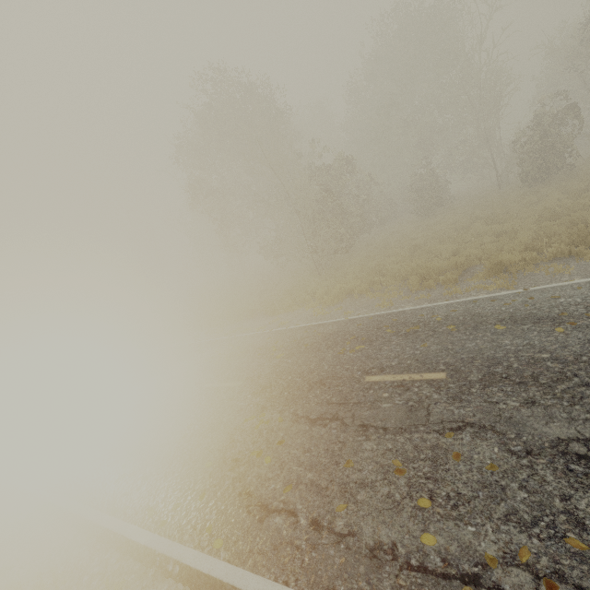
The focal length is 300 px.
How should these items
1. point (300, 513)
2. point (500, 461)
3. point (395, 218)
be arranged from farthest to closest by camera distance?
point (395, 218)
point (300, 513)
point (500, 461)

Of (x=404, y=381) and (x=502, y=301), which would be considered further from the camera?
(x=502, y=301)

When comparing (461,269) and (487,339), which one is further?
(461,269)

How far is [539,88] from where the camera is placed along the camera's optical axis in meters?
28.1

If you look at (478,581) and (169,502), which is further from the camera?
(169,502)

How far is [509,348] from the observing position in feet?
17.6

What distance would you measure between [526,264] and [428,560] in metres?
9.04

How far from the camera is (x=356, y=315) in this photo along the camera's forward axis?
10.1 meters

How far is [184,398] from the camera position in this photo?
834cm

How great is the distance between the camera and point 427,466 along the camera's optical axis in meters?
3.86

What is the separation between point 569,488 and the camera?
3.06 meters

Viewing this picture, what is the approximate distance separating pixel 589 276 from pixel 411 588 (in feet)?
26.6

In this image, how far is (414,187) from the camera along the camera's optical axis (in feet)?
77.8

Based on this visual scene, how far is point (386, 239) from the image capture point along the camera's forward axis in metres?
21.3

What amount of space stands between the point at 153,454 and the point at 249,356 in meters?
3.84

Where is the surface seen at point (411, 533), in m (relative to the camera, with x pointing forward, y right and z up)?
(3.23, 1.28, -2.61)

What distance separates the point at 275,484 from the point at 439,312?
5.85 meters

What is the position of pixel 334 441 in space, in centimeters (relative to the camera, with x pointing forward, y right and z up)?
(483, 64, -239)

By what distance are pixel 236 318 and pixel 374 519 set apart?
12.3m

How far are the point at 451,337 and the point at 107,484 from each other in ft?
25.7

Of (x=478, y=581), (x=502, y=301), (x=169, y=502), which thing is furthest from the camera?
(x=502, y=301)

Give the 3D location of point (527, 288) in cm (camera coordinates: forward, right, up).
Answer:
(768, 606, 18)
